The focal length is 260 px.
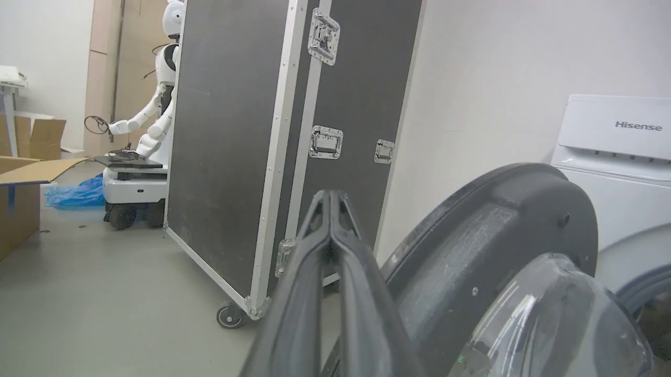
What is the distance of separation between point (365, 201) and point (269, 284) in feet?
1.694

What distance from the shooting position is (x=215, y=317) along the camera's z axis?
1.009 meters

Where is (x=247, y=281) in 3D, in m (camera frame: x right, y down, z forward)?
(-0.302, 0.279, 0.854)

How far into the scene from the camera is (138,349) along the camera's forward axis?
79.7 cm

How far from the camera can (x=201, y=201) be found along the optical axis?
107.5cm

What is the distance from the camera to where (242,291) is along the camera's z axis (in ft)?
2.866

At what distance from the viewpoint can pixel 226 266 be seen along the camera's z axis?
943mm

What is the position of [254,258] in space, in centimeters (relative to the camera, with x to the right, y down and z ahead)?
(-26.7, 19.2, 81.9)

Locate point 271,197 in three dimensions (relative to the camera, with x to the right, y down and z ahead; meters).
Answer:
(-0.195, -0.007, 0.759)

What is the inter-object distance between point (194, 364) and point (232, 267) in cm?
31.9

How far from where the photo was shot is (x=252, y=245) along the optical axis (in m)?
0.822

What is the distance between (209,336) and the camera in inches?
35.84

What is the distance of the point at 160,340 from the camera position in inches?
33.52

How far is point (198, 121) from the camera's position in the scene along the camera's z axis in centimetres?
103.5
